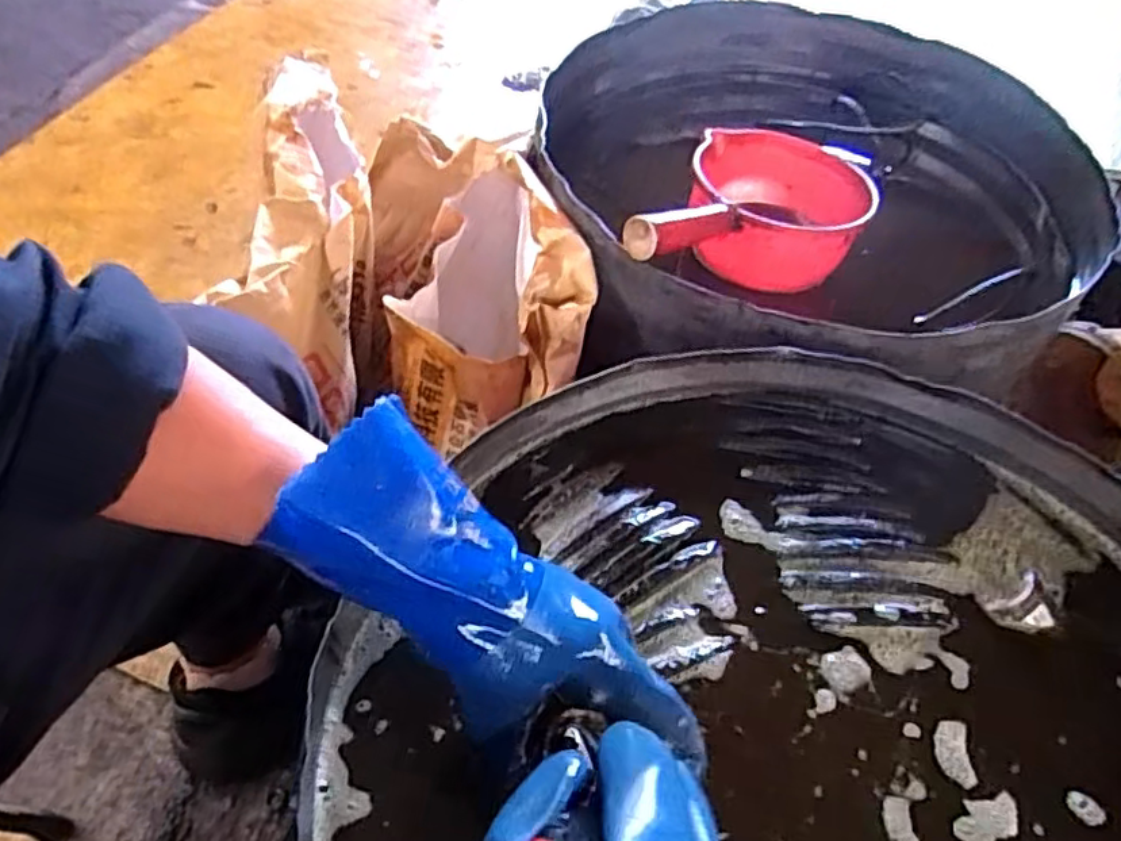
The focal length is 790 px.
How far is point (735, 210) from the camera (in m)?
0.650
